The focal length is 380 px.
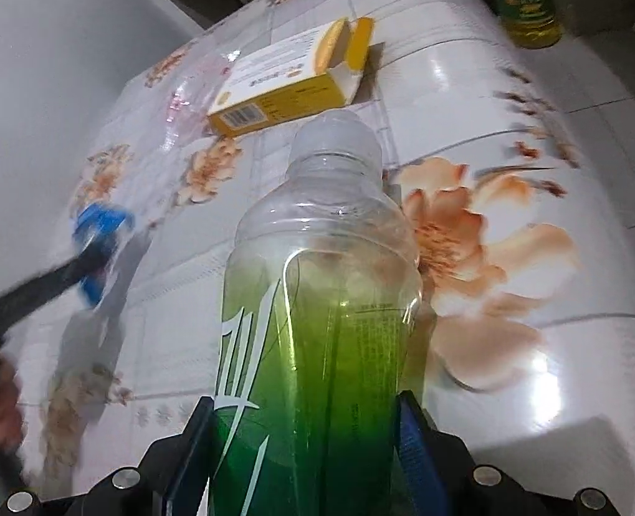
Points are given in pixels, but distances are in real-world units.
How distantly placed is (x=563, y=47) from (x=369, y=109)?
0.897m

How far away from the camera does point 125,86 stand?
0.736 metres

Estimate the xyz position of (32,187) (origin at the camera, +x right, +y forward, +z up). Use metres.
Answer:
(-0.462, 0.497, 0.134)

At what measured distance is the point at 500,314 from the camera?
0.132 meters

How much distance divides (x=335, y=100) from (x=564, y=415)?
227mm

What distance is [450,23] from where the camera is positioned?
23.8 cm

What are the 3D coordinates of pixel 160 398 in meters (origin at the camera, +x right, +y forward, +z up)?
(-0.102, 0.221, -0.089)

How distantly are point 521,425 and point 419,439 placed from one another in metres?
0.050

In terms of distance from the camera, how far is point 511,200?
0.492ft

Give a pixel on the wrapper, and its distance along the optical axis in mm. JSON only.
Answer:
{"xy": [101, 222], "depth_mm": 287}

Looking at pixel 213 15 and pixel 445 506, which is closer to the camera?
pixel 445 506

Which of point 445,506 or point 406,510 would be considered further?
point 406,510

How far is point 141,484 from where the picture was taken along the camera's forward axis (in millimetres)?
66

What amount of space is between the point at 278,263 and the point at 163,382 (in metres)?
0.166

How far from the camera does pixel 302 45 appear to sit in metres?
0.260

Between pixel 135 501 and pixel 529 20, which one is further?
pixel 529 20

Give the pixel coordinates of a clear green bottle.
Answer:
(308, 397)

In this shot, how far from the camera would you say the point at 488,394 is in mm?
121

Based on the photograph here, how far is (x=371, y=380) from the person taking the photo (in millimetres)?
103
